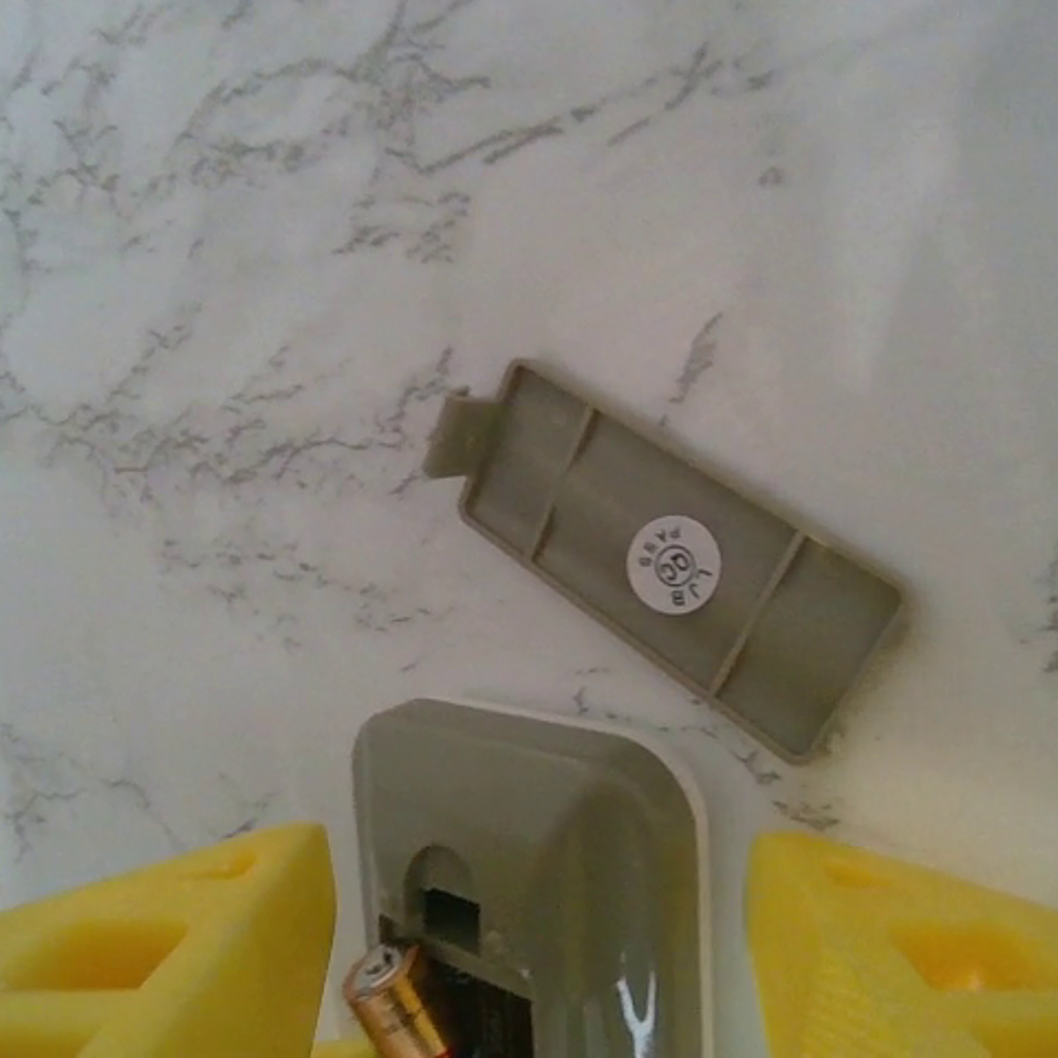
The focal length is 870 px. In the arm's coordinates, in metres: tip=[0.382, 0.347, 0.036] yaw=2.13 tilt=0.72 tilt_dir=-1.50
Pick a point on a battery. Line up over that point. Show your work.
Battery: at (386, 986)
Where the gripper would land: (578, 847)
Offset right in the picture ≈ -0.025 m
Offset up in the picture ≈ -0.023 m
Picture right, in the arm's axes = (cos(yaw), sin(yaw)) = (cos(2.13), sin(2.13)) = (-0.531, 0.848)
Picture up, in the arm's axes = (-sin(yaw), cos(yaw)) = (-0.848, -0.531)
Move = offset right · picture right + offset up · picture up = -0.025 · (-0.531, 0.848) + (-0.023) · (-0.848, -0.531) = (0.033, -0.009) m
Goal = tip + move = (0.382, 0.347) + (0.033, -0.009) = (0.415, 0.338) m
Distance to move = √(0.033² + (-0.009)²) = 0.034 m
Lined up before moving (within 0.02 m)? 0.034 ≥ 0.02, so no
